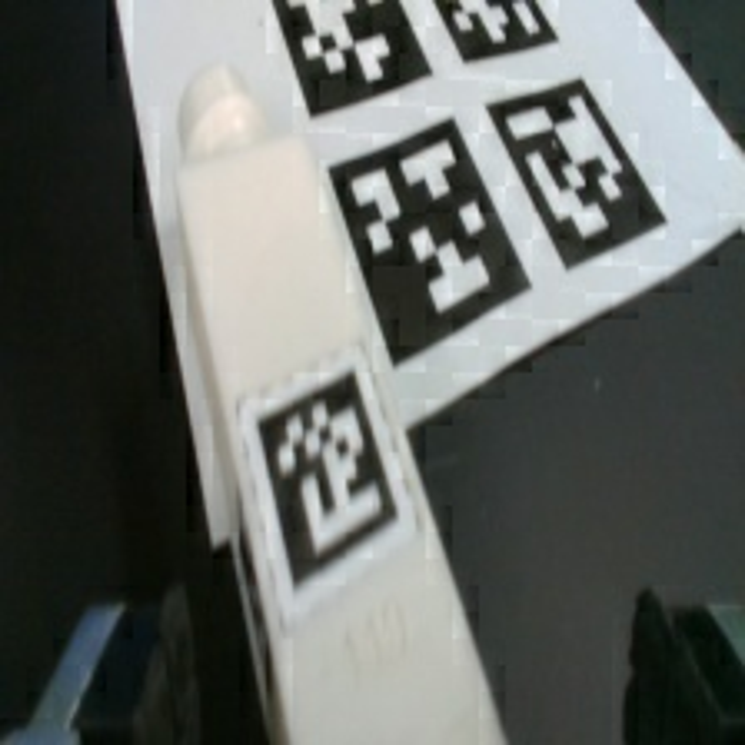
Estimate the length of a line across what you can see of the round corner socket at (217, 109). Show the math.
Real size ≈ 1.8 cm
Endpoints: (181, 120), (251, 100)
Apparent size = √((251 − 181)² + (120 − 100)²) = 73 px
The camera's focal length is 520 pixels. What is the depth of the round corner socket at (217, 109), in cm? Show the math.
Depth = focal length × real size / apparent size = 520 × 1.8 / 73 = 12.8 cm
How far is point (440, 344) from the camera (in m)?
0.148
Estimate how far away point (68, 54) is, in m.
0.169
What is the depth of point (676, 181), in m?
0.193
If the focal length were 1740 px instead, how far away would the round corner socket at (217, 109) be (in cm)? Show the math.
Depth = focal length × real size / apparent size = 1740 × 1.8 / 73 = 42.9 cm
